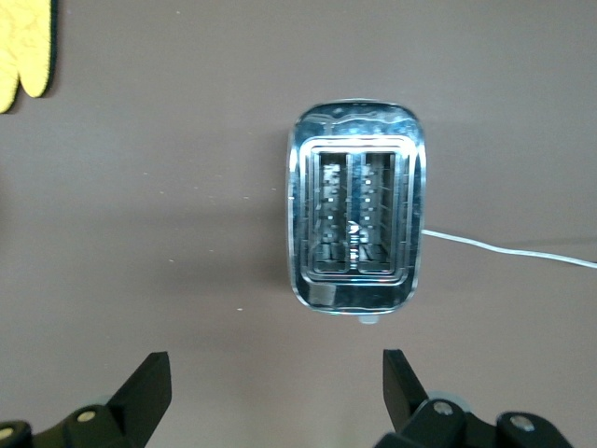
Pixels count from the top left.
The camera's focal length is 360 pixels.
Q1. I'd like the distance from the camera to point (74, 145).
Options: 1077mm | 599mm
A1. 599mm

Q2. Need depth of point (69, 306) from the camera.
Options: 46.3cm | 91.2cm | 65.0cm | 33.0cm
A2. 65.0cm

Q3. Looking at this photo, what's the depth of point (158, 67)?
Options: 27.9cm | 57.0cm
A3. 57.0cm

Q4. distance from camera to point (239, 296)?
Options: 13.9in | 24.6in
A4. 24.6in

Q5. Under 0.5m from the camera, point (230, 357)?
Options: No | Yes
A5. No

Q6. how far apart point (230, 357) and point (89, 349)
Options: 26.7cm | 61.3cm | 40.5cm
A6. 26.7cm

